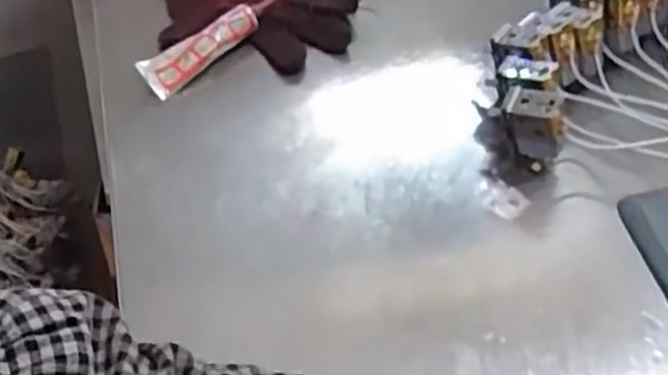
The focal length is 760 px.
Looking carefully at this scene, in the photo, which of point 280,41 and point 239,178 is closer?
point 239,178

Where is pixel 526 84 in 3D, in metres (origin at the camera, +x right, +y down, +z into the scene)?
(0.137, -0.074, 0.564)

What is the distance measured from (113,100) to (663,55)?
18.62 inches

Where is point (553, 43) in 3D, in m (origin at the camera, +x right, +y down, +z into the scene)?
(0.163, -0.107, 0.589)

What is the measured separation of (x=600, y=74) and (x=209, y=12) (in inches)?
13.23

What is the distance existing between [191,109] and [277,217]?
0.142 metres

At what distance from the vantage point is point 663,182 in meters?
0.572

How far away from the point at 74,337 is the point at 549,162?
0.405 meters

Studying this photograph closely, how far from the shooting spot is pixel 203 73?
63.5 cm

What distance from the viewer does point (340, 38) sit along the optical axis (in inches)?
26.28

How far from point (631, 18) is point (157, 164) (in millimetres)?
401

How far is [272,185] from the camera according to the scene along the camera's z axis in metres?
0.560

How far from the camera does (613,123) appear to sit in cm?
60.1

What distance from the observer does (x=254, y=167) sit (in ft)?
1.882

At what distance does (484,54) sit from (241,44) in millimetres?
207

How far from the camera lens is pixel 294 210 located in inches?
21.64

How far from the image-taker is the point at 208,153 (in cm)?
59.1

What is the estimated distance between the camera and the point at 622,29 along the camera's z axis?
2.125 feet

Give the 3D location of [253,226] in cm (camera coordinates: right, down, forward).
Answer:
(-6.0, 2.9, 54.9)
